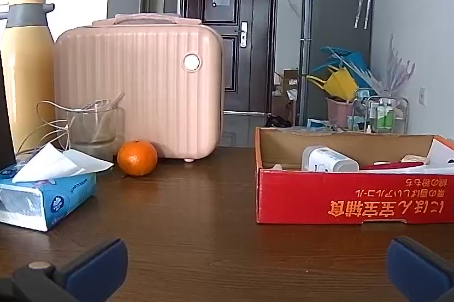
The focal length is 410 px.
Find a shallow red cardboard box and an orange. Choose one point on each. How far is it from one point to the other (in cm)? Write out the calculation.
Shallow red cardboard box: at (376, 203), depth ≈ 48.3 cm
Orange: at (136, 157), depth ≈ 61.4 cm
Offset across the image ≈ 33.6 cm
Depth offset = 61.4 − 48.3 = 13.1 cm
Distance = √(offset across the image² + depth offset²) = √(33.6² + 13.1²) = 36.1 cm
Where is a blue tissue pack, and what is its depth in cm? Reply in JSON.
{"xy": [40, 192], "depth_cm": 41.3}
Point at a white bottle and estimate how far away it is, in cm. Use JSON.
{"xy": [329, 159], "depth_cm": 54.5}
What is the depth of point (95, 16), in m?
2.681
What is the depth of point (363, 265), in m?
0.401
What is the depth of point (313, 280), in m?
0.376
